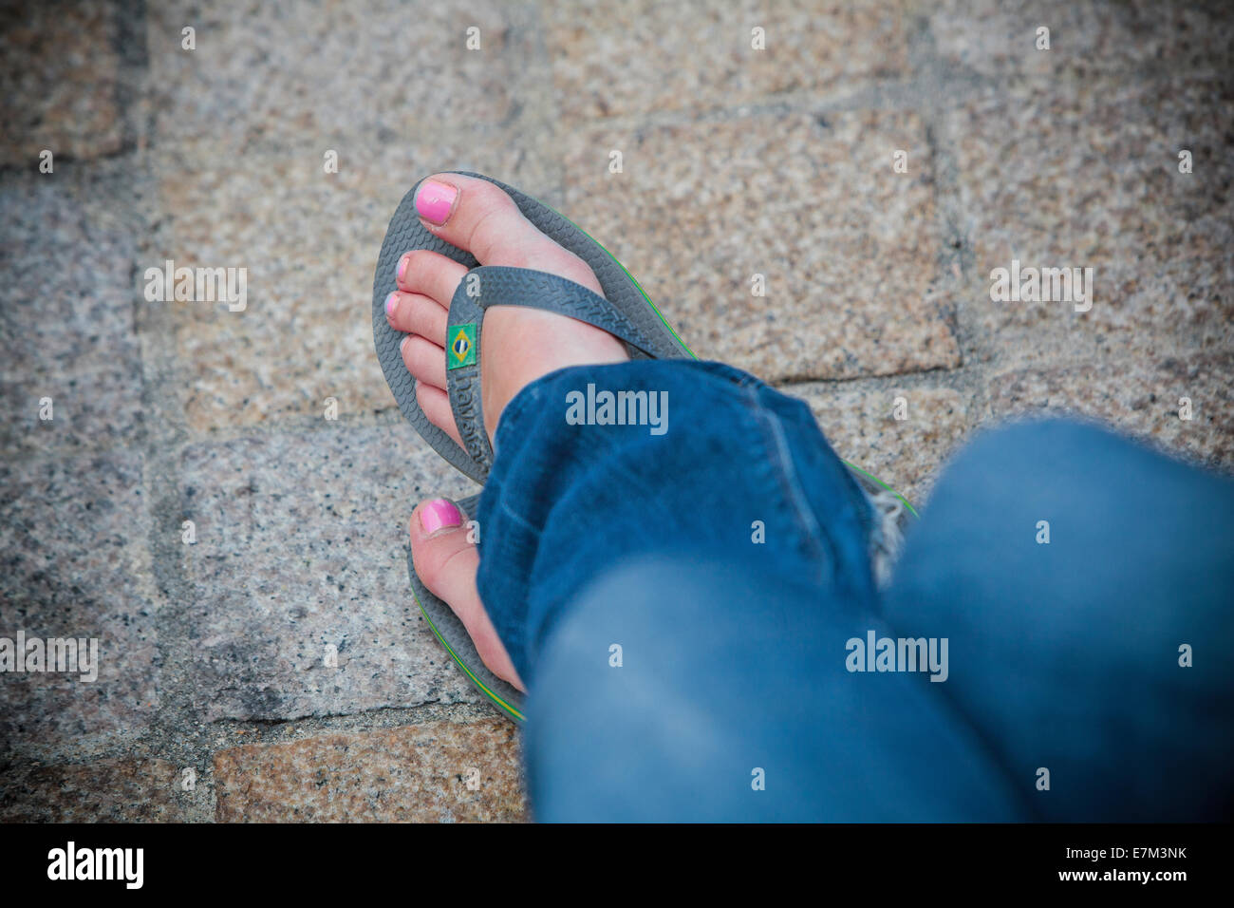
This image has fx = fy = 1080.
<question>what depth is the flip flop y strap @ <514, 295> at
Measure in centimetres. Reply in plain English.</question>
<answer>Relative to the camera, the flip flop y strap @ <514, 295> sits at a depth of 37.1 centimetres.</answer>
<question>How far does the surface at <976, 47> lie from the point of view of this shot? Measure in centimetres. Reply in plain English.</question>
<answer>The surface at <976, 47> appears at a camera distance of 41.7 centimetres.</answer>
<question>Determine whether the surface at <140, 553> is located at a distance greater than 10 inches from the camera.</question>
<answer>yes</answer>
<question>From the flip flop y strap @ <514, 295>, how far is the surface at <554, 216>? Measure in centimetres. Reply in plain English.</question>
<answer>The estimated distance from the surface at <554, 216> to the flip flop y strap @ <514, 295> is 4.2 centimetres.</answer>
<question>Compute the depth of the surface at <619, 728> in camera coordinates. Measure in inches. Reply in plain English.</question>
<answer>The estimated depth of the surface at <619, 728> from the camera is 9.7 inches.</answer>
